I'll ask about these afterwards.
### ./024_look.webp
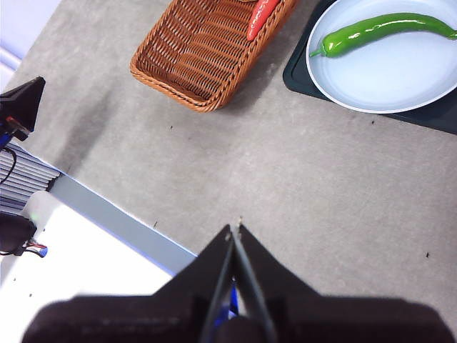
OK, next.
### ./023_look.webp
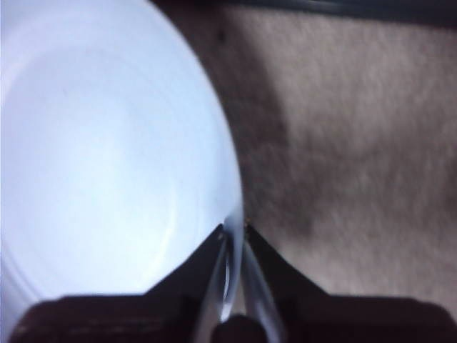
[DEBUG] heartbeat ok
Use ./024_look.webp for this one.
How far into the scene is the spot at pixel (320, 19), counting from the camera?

44.2 centimetres, roughly.

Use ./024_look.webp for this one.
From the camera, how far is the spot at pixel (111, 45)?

Roughly 64.3 centimetres from the viewpoint.

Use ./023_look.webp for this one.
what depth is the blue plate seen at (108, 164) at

The depth is 16.2 centimetres.

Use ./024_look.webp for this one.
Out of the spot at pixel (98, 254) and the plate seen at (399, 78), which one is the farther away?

I'd go with the spot at pixel (98, 254).

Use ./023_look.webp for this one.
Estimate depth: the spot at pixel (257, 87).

13.2 centimetres or so.

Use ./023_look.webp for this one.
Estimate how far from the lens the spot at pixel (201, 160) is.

It's 14.2 centimetres away.

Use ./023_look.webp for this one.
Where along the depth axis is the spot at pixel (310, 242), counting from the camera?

Somewhere near 13.1 centimetres.

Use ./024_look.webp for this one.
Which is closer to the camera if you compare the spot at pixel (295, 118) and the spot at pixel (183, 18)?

The spot at pixel (295, 118) sits closer.

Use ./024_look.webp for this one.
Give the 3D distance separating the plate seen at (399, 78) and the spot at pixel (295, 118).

Straight line: 13.5 centimetres.

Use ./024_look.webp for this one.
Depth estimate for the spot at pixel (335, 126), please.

42.1 centimetres.

